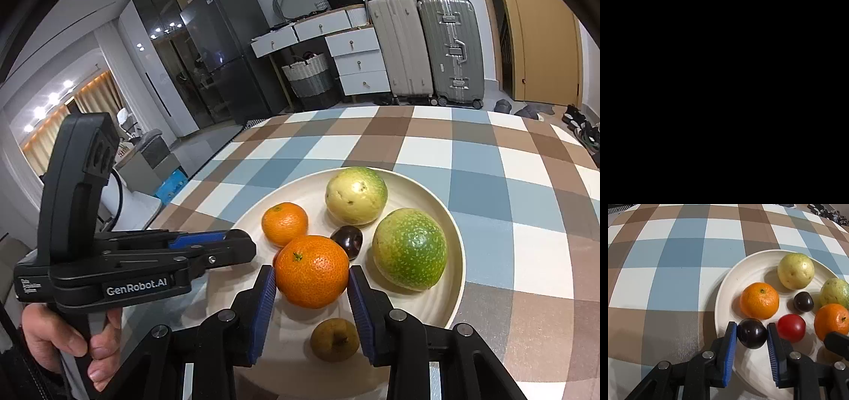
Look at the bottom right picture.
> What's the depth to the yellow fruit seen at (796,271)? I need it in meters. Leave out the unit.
0.152
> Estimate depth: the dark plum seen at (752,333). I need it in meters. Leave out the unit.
0.114
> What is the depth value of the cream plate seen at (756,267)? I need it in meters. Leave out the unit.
0.187
